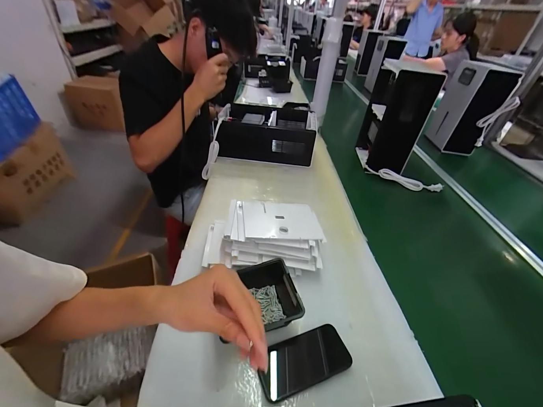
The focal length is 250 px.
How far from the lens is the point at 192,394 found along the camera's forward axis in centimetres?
36.0

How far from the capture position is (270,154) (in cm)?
88.0

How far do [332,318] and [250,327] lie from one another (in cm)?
27.8

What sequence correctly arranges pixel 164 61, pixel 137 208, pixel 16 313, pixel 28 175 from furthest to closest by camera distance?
1. pixel 137 208
2. pixel 28 175
3. pixel 164 61
4. pixel 16 313

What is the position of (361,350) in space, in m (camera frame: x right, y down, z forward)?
(0.151, 0.249, 0.425)

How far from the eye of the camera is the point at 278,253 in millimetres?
524

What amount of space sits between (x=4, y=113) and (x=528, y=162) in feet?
8.951

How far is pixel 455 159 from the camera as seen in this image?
1191 mm

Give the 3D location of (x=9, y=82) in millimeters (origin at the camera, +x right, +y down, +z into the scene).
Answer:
(-1547, -713, 1485)

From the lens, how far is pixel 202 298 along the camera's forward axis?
260mm

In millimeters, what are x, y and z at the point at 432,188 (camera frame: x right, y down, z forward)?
(559, -53, 873)

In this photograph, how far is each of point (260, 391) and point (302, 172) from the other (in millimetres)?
634

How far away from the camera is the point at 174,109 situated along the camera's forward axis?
0.676 meters

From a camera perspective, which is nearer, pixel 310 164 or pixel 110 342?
pixel 310 164

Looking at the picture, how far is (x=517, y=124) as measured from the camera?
4.153 ft

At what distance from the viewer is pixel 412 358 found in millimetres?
415

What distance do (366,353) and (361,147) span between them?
851 millimetres

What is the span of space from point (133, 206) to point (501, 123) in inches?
99.59

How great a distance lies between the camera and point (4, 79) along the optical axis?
1.464 m

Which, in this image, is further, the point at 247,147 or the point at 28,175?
the point at 28,175

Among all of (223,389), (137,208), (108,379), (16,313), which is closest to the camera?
(16,313)

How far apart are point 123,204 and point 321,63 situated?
1.973 meters

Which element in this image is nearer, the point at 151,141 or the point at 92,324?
the point at 92,324
